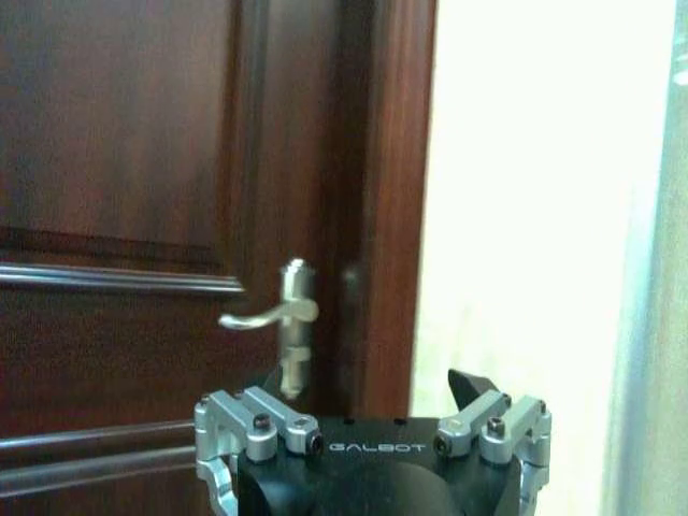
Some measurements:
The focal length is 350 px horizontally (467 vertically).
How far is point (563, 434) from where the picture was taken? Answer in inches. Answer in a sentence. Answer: The camera is separated from point (563, 434) by 25.0 inches.
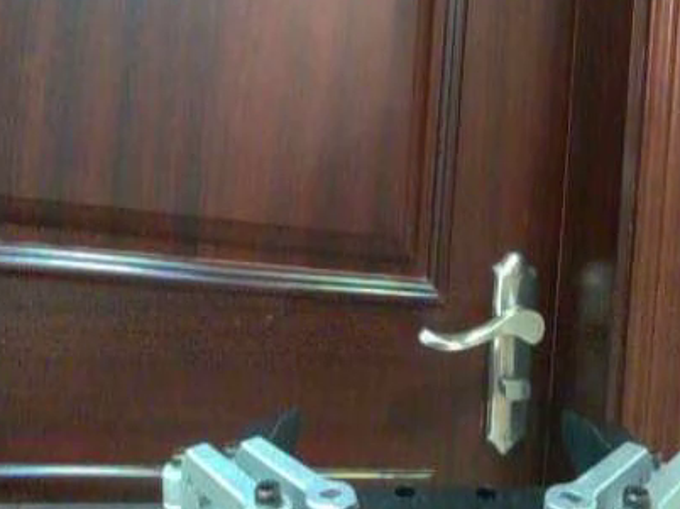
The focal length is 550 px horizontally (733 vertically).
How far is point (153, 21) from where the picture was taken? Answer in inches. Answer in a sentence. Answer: The camera is separated from point (153, 21) by 20.0 inches.
